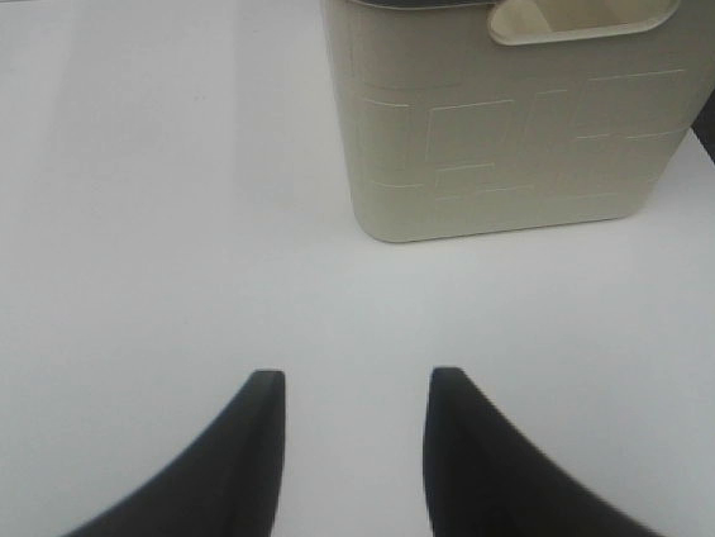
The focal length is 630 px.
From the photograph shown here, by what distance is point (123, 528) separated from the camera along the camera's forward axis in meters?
0.069

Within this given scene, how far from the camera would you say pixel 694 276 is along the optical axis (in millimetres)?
426

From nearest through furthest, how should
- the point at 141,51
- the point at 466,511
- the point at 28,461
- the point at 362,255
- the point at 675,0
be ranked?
the point at 466,511 < the point at 675,0 < the point at 28,461 < the point at 362,255 < the point at 141,51

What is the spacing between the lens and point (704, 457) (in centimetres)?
35.3

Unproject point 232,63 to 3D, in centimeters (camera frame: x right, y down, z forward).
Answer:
(-11.4, -18.7, 57.5)

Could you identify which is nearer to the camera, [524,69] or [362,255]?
[524,69]

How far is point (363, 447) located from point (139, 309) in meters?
0.173

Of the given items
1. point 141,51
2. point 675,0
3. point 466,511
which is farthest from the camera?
point 141,51

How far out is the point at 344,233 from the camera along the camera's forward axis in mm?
454

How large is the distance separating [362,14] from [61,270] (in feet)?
0.905

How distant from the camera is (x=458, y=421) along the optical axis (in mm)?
96

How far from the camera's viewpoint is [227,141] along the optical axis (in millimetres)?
513

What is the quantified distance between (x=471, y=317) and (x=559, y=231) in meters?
0.100

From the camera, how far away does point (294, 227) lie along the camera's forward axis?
45.8 centimetres

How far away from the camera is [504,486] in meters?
0.079

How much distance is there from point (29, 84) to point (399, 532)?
485 mm

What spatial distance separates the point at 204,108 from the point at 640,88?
347 mm

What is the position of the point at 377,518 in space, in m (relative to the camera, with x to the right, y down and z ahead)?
(0.011, 0.131, 0.337)

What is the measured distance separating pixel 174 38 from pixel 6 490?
16.60 inches

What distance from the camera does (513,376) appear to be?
0.384 meters

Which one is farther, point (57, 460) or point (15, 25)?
point (15, 25)

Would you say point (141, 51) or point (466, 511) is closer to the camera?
point (466, 511)

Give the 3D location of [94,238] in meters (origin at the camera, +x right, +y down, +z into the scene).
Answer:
(-0.187, -0.021, 0.450)
